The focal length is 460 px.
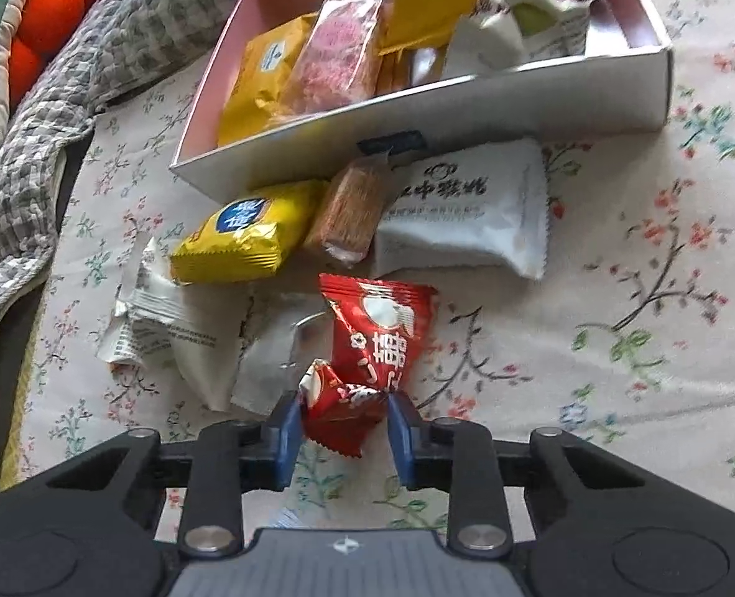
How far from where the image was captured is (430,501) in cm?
16.2

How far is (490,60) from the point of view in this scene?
0.155 meters

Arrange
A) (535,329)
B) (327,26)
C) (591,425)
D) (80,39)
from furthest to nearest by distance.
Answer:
1. (80,39)
2. (327,26)
3. (535,329)
4. (591,425)

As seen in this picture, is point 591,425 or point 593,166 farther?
point 593,166

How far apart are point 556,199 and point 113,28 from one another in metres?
0.456

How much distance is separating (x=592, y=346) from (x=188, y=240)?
0.577 ft

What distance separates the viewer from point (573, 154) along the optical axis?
17.7 cm

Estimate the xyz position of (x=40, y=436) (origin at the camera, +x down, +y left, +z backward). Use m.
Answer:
(0.110, 0.256, -0.286)

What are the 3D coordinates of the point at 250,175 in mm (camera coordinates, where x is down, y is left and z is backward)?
(-65, 61, -234)

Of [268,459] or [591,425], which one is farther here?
[591,425]

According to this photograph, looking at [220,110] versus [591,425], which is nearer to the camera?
[591,425]

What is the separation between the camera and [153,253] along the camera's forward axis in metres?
0.225

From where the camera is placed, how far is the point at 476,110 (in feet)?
0.564

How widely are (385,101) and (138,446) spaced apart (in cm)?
15.2

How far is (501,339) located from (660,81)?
0.393 feet

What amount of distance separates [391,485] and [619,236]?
0.131 m

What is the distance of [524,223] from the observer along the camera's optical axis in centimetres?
16.6

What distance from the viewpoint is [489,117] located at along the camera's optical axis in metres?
0.175

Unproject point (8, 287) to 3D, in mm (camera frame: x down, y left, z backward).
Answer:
(-10, 323, -326)

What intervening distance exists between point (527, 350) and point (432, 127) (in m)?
0.099

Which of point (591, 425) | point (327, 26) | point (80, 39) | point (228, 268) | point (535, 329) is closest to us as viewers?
point (591, 425)

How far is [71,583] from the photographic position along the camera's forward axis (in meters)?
0.040

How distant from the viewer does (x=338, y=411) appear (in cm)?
12.8
